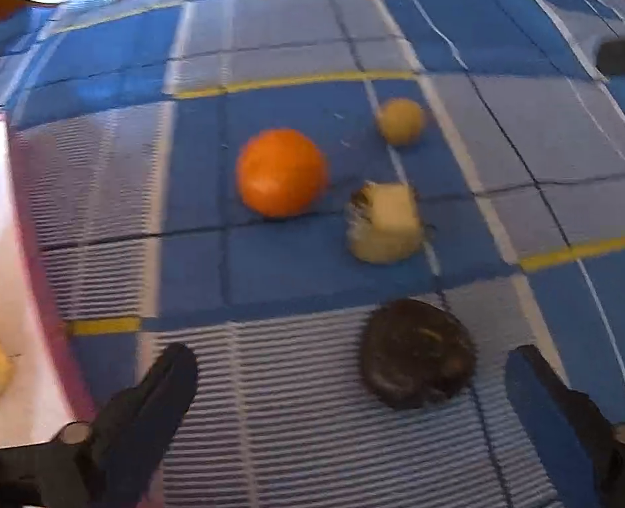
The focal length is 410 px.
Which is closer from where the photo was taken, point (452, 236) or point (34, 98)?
point (452, 236)

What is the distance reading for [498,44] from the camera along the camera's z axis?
0.28m

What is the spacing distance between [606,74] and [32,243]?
284 mm

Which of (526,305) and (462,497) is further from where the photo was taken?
(526,305)

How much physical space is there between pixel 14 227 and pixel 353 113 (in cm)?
19.9

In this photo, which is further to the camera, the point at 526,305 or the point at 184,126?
the point at 184,126

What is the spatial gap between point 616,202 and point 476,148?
3.86 inches

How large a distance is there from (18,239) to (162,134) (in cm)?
11.0

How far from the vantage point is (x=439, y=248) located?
0.617 ft

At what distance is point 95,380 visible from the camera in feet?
0.50

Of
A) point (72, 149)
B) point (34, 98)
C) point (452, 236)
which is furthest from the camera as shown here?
point (34, 98)

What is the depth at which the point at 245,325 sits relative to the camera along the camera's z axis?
0.556ft

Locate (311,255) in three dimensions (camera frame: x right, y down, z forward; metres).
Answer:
(-0.001, 0.001, 0.187)

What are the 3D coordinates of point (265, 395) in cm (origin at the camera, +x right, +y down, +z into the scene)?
(-1.9, 5.5, 15.3)

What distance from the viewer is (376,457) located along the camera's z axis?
13.9 centimetres

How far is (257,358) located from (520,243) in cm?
13.8

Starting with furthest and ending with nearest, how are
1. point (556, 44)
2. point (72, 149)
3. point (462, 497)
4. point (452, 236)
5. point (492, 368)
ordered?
point (556, 44), point (72, 149), point (452, 236), point (492, 368), point (462, 497)

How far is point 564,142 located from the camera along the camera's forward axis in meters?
0.23

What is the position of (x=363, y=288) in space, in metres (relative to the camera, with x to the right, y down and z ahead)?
(0.022, 0.015, 0.178)

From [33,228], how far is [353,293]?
0.18 metres

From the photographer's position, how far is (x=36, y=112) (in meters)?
0.24

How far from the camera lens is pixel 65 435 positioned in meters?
0.07

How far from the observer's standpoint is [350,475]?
0.14 m
